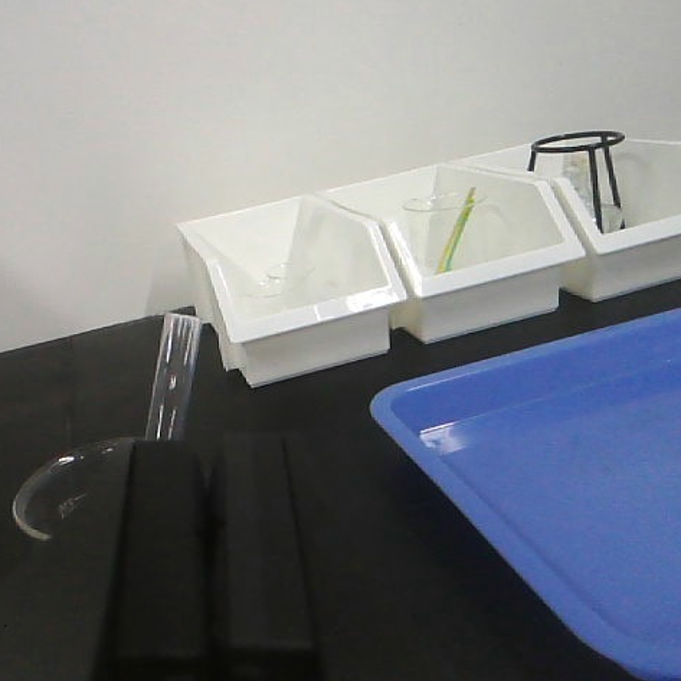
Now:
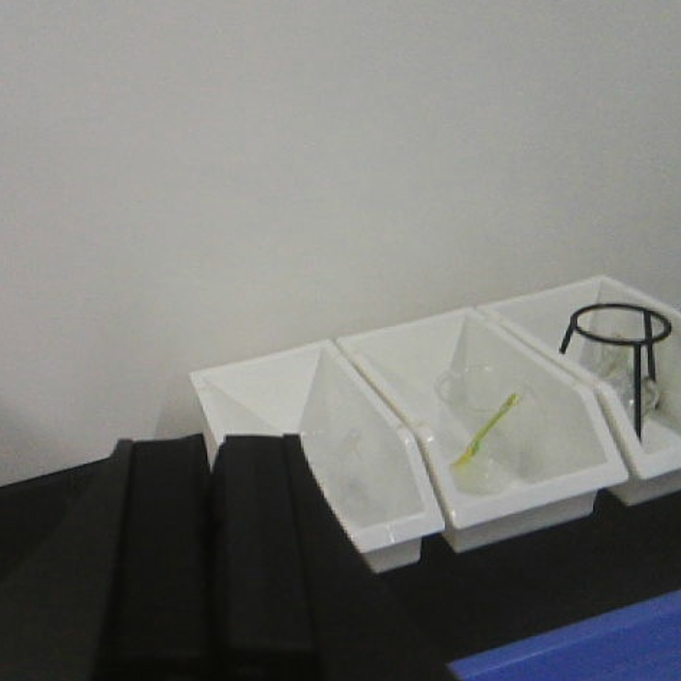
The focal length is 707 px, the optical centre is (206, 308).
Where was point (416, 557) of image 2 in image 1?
[385, 347]
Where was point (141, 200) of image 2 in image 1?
[128, 61]
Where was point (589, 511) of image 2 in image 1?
[555, 306]
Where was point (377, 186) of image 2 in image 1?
[350, 52]
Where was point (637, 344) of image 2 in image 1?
[590, 148]
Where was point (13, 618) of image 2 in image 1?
on the gripper
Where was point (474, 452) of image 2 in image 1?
hidden
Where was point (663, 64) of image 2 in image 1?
out of view
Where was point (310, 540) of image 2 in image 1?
on the gripper
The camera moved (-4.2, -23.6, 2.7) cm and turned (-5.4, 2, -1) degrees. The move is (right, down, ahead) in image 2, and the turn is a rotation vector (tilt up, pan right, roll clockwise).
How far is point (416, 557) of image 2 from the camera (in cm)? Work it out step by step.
Same point in image 1: (385, 347)
Lens distortion: small
Without the rotation = (385, 347) rotated by (5.4, -2, 1) degrees = (359, 283)
Shift in y = 283 - 557 = -274 px
Pixels from centre = 283 - 308 = -25 px
Depth = (focal length × move down - pixels from centre × move ahead) / shift = (707 × (-23.6) - (-25) × 2.7) / (-274) = (-16685.2 - (-67.5)) / (-274) = -16617.7 / (-274) = 60.6 cm
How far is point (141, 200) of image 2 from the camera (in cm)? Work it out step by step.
Same point in image 1: (128, 61)
Lens distortion: small
Without the rotation = (128, 61) rotated by (5.4, -2, 1) degrees = (104, -20)
Shift in y = -20 - 200 = -220 px
Pixels from centre = -20 - 308 = -328 px
Depth = (focal length × move down - pixels from centre × move ahead) / shift = (707 × (-23.6) - (-328) × 2.7) / (-220) = (-16685.2 - (-885.6)) / (-220) = -15799.6 / (-220) = 71.8 cm
